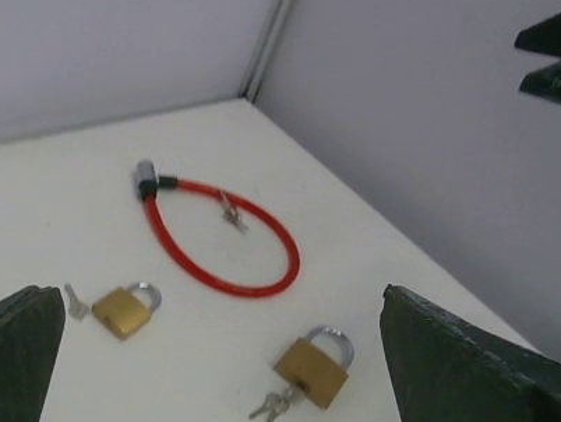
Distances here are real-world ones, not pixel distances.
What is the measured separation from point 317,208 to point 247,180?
0.362 feet

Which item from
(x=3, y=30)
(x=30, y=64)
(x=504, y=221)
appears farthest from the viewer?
(x=504, y=221)

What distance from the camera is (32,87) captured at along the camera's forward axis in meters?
0.670

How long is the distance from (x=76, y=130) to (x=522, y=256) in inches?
25.38

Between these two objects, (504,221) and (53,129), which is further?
(504,221)

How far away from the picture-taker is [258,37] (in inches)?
37.48

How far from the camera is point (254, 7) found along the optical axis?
0.892 metres

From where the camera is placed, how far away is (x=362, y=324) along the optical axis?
673 mm

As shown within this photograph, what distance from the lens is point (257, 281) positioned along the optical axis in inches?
25.97

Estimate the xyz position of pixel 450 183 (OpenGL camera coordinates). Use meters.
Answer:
(0.245, 0.039, -0.832)

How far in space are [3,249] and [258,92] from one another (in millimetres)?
594

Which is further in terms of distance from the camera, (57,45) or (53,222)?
(57,45)

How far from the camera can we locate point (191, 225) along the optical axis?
0.689 m

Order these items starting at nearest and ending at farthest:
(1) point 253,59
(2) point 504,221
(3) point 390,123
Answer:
(2) point 504,221 < (3) point 390,123 < (1) point 253,59

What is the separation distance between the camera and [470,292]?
33.78 inches

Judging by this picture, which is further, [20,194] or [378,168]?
[378,168]

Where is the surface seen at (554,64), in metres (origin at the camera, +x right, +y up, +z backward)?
(0.177, 0.095, -0.379)

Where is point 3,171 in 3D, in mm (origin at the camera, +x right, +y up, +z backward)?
(-336, 49, -632)

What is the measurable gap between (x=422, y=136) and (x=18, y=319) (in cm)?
78.7

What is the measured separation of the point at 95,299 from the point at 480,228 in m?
0.553

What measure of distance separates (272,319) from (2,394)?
0.530 m

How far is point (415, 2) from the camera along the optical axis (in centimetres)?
79.8

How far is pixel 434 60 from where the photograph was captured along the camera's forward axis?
802mm
